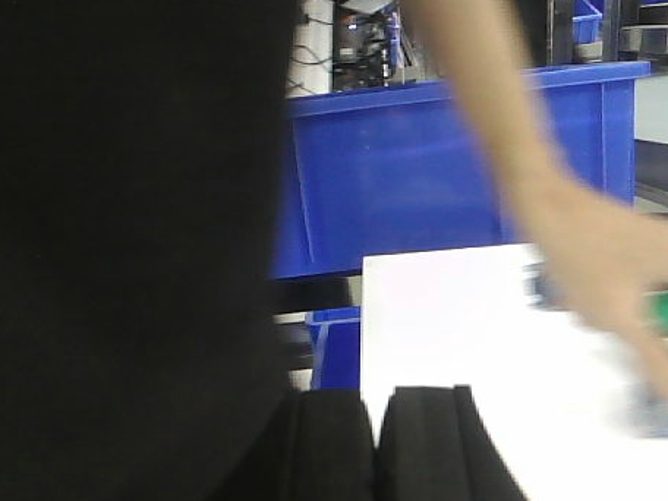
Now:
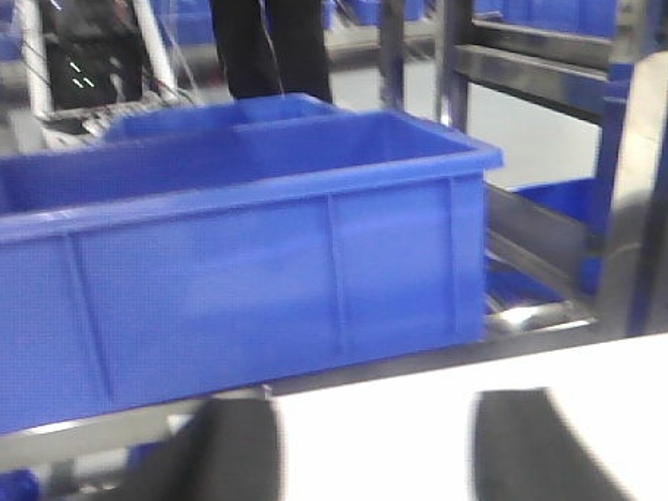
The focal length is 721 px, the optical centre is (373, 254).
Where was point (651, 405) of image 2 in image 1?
out of view
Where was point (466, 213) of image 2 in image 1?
[616, 118]
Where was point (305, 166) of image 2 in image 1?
hidden
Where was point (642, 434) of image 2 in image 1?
out of view
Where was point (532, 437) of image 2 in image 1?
on the gripper
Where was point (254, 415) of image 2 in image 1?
on the gripper
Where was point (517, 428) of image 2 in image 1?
on the gripper
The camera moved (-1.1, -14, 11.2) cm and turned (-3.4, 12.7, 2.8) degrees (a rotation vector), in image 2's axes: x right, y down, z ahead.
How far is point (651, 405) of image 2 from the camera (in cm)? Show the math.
In image 1: out of view, so can't triangulate
Depth ≈ 48.3 cm
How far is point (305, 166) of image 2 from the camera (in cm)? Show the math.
In image 1: hidden, so can't triangulate
Depth ≈ 87.6 cm
